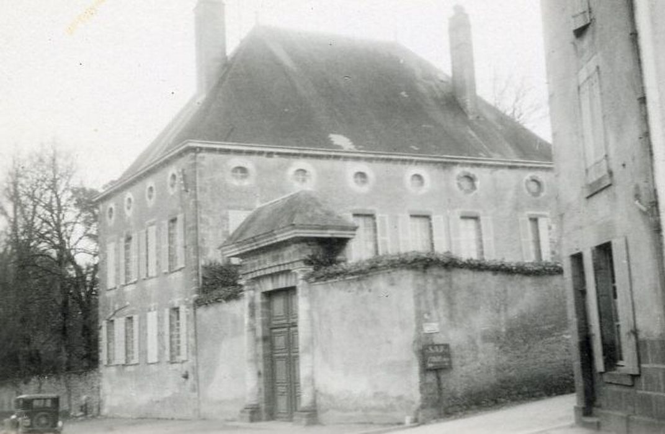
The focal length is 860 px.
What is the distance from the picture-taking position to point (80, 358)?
42000 mm

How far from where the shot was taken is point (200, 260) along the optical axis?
993 inches

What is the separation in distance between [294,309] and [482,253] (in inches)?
491

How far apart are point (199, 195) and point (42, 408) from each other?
7609mm

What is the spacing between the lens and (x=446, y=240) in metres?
28.9

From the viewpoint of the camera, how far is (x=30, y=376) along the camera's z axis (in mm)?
36781

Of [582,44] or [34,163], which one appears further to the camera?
[34,163]

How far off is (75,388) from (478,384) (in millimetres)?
22705

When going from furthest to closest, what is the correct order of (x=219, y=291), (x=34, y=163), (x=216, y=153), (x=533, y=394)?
(x=34, y=163)
(x=216, y=153)
(x=219, y=291)
(x=533, y=394)

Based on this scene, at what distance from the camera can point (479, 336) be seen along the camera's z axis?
1557 cm

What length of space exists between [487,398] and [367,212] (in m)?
13.0

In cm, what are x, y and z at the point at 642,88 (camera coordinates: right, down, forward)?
(365, -151, 1009)

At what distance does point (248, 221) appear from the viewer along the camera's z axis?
65.9 feet

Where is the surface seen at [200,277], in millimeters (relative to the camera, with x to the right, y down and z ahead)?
(-3864, 1773, 25078)

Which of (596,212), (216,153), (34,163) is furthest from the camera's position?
(34,163)

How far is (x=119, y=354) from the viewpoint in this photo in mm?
30219

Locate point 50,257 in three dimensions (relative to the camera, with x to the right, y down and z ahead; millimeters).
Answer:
(-12337, 1778, 37438)

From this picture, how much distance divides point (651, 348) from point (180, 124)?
21941 mm

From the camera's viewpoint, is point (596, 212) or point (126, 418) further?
point (126, 418)

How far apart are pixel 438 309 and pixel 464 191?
1482cm

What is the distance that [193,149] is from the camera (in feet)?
84.2

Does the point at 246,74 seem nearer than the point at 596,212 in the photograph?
No

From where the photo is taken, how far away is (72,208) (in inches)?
1564
